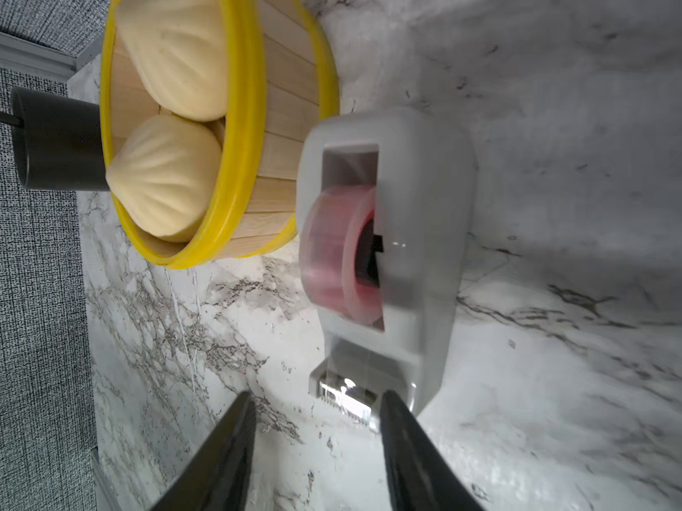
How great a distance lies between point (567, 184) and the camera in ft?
0.340

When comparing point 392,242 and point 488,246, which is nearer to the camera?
point 392,242

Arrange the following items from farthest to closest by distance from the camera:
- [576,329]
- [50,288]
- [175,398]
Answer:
[50,288] → [175,398] → [576,329]

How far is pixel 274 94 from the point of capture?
0.119 meters

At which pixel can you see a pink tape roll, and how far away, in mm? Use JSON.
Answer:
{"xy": [335, 252], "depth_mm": 91}

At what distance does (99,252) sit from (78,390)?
1.123ft

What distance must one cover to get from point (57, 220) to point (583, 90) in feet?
2.313

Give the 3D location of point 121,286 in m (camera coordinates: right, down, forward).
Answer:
(-0.301, 0.040, 0.370)

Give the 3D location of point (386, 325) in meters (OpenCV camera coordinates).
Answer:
(0.016, 0.024, 0.109)

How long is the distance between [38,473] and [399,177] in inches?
34.49

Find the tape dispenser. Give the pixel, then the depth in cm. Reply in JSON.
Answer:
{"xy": [429, 222], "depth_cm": 9.4}

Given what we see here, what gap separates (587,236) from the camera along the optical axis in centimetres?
10.3

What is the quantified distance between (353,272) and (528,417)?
90mm

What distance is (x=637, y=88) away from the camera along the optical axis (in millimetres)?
93

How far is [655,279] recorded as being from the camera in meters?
0.096

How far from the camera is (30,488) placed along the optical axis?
0.526 m

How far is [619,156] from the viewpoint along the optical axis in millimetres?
96

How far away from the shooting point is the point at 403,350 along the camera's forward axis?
0.110 m

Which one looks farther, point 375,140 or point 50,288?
point 50,288
